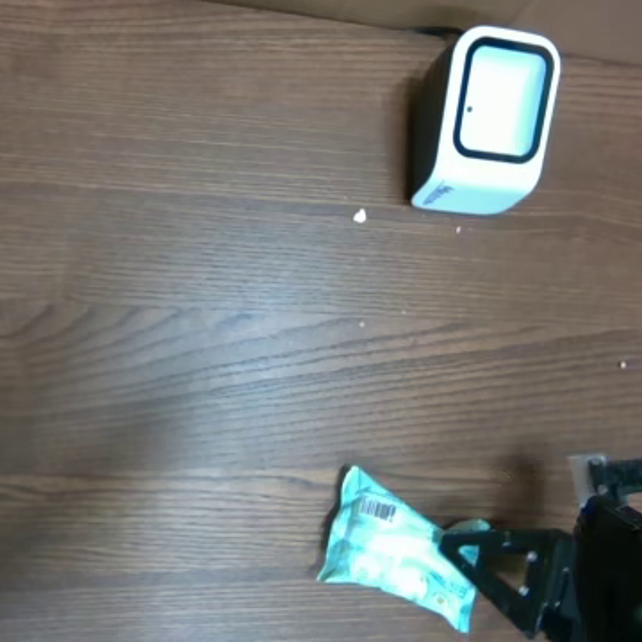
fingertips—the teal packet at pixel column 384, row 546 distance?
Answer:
Approximately 0.365 m.
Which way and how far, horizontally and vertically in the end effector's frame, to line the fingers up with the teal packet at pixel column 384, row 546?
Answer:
0.090 m to the right; 0.262 m down.
